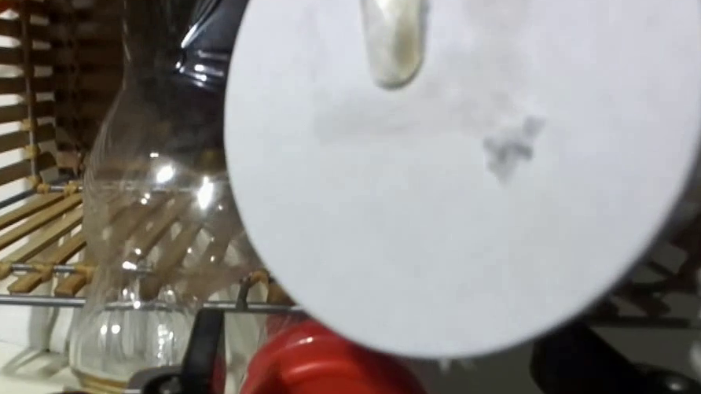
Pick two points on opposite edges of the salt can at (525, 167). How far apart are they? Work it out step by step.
Real size ≈ 8.0 cm
Endpoints: (229, 167), (693, 167)
Size in pixels = 693 − 229 = 464 px
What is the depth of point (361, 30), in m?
0.10
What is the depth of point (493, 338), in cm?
9.4
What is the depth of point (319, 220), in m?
0.11
